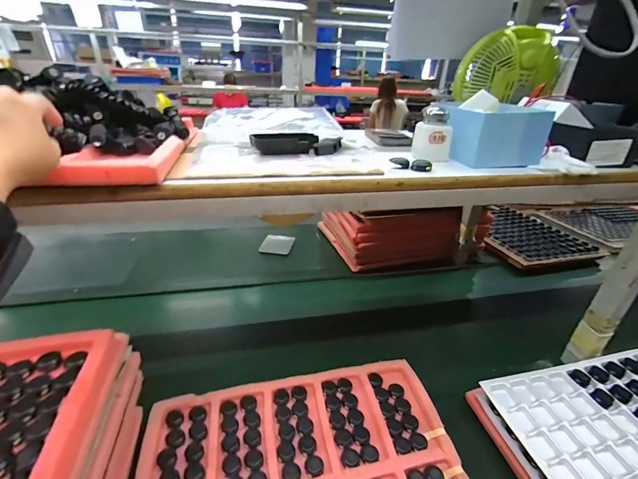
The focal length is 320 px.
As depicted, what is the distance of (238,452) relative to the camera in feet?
1.717

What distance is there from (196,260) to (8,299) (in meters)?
0.553

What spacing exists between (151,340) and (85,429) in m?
0.302

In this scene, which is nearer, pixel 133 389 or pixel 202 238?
pixel 133 389

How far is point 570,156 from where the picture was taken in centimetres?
51.5

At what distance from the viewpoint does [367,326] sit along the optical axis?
35.69 inches

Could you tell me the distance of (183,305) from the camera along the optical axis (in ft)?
2.996

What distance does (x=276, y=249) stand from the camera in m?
1.120

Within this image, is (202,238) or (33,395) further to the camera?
(202,238)

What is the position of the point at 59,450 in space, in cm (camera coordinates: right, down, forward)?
(-28.5, 23.2, 35.2)

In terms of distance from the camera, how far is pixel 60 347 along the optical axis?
1.527 feet

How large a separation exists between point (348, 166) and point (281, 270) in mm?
722

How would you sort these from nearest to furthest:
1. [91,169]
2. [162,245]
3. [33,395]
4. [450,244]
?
[91,169] → [33,395] → [450,244] → [162,245]

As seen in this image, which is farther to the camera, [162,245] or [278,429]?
[162,245]

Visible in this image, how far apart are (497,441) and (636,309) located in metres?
0.790

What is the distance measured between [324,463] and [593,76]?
1018 millimetres

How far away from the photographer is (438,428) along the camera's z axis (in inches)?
22.05

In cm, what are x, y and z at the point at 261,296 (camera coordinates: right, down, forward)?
(-17.5, 17.2, 97.1)

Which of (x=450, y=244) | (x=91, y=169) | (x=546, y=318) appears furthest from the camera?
(x=450, y=244)

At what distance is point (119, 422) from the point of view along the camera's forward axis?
1.529 ft

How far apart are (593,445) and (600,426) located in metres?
0.049

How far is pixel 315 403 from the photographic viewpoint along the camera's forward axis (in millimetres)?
598

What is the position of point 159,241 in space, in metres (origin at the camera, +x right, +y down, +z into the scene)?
(-0.625, 0.007, 1.257)
